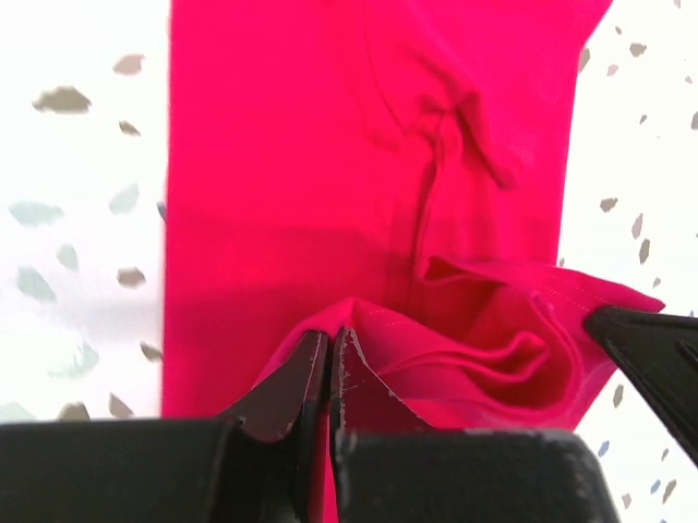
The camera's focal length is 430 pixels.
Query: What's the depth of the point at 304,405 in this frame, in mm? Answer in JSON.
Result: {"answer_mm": 81}
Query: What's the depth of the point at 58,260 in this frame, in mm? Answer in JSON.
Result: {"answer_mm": 171}
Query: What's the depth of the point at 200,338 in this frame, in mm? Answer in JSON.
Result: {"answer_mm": 196}
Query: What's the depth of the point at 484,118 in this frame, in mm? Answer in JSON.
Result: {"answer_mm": 226}
